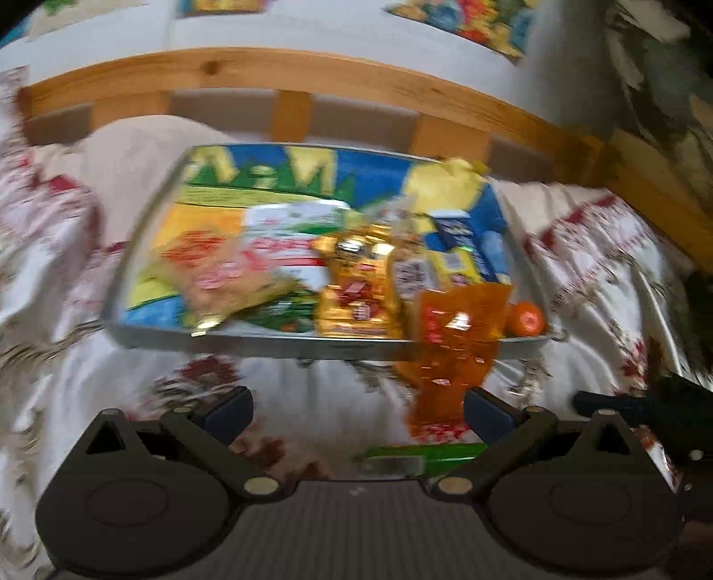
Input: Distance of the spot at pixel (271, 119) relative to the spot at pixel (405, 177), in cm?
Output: 18.7 centimetres
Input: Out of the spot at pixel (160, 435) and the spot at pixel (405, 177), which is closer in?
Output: the spot at pixel (160, 435)
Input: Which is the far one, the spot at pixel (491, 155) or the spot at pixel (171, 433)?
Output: the spot at pixel (491, 155)
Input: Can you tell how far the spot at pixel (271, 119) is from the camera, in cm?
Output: 35.9 centimetres
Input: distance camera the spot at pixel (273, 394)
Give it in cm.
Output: 20.3 centimetres
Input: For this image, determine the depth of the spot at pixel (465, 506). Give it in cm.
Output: 5.4 centimetres
